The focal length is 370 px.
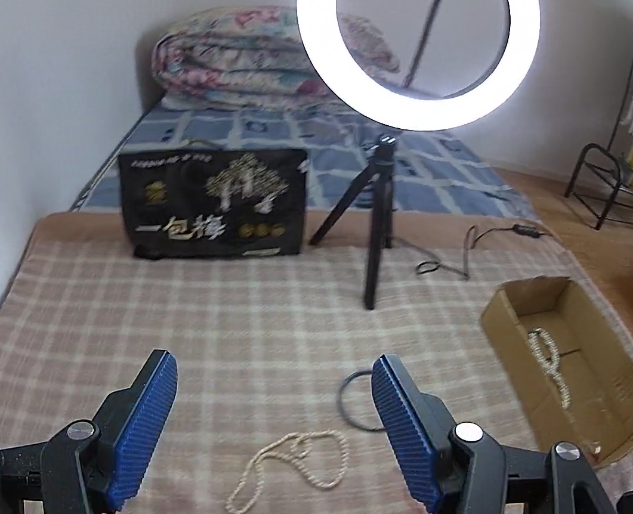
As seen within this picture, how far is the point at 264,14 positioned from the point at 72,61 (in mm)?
610

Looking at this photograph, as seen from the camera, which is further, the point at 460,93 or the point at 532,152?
the point at 532,152

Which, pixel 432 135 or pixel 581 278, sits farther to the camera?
pixel 432 135

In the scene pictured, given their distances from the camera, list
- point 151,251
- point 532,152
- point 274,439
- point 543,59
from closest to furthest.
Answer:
point 274,439
point 151,251
point 543,59
point 532,152

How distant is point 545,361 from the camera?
389mm

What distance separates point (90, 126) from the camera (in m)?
0.624

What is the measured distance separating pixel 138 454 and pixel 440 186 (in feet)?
2.676

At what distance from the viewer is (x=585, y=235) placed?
4.795 feet

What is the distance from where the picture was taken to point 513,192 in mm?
840

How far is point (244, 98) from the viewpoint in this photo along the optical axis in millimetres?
1020

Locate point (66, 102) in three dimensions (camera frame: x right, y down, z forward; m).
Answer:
(-0.435, -0.283, 0.503)

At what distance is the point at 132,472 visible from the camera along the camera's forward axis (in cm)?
6.7

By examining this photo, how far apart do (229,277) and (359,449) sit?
26.1cm

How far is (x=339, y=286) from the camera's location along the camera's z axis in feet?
1.540

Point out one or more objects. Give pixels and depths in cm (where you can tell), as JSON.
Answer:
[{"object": "thin bead necklace", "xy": [331, 484]}, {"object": "checked blanket", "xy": [211, 306], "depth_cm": 41.3}]

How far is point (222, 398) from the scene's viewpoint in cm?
32.2

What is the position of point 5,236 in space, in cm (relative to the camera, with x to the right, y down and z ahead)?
(-41.6, -3.1, 36.5)

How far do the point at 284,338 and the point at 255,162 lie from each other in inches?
8.16
